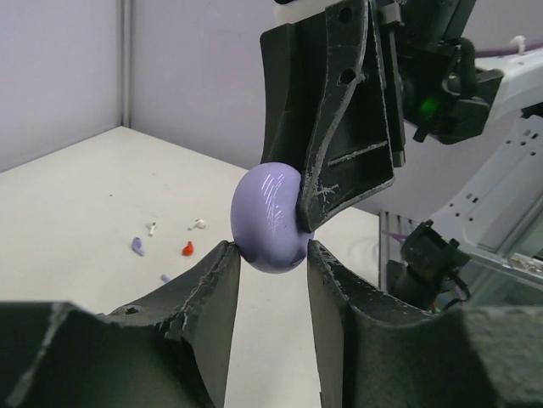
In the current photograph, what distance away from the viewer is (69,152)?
2.316 ft

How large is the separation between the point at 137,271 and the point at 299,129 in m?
0.384

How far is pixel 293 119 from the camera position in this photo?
0.187 metres

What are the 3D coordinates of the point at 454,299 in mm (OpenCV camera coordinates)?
(304, 154, 550)

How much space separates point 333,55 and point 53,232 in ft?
1.673

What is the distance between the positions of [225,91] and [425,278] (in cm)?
59.9

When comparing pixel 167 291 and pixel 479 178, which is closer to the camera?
pixel 167 291

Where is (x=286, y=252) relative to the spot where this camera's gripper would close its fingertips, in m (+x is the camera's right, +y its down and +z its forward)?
(0.006, 0.000, -0.014)

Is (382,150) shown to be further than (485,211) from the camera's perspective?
No

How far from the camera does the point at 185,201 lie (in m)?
0.657

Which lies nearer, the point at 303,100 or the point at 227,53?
the point at 303,100

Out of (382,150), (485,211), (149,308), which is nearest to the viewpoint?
(149,308)

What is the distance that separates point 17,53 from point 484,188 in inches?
30.75

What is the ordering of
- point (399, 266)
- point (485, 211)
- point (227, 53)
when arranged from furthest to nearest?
point (227, 53), point (399, 266), point (485, 211)

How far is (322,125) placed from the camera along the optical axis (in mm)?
160

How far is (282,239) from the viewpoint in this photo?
134mm

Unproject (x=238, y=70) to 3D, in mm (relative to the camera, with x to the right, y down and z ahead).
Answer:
(-76, -317, 767)

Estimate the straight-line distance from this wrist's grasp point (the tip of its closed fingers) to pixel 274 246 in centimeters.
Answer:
1.7

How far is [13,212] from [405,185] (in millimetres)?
777

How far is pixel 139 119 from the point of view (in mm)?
899

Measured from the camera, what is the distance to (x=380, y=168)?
0.189 meters

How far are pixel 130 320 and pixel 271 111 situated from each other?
150mm

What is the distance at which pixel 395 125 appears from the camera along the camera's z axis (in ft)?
0.637

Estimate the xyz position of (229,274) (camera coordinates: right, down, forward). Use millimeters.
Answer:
(-16, 25, 125)

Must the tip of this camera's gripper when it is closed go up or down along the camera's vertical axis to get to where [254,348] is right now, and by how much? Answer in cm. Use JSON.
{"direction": "down", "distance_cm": 16.2}

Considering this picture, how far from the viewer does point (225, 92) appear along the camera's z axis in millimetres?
800

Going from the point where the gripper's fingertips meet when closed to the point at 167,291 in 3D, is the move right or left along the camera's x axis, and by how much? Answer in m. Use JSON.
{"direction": "left", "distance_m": 0.028}
